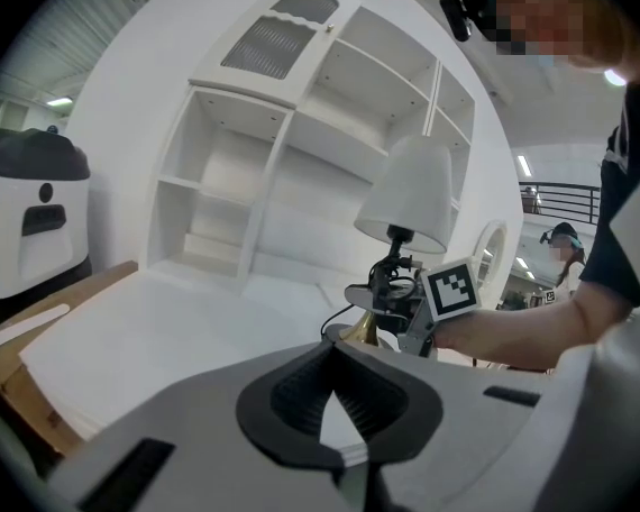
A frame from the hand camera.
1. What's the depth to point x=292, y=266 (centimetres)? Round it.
67 centimetres
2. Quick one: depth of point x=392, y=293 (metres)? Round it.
0.23 metres
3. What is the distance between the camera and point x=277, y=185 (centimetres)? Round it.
60 centimetres
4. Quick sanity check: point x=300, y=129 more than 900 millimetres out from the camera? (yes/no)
No
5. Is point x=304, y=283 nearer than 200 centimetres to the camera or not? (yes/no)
Yes
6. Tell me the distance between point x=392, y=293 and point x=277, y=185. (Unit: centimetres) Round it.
55 centimetres
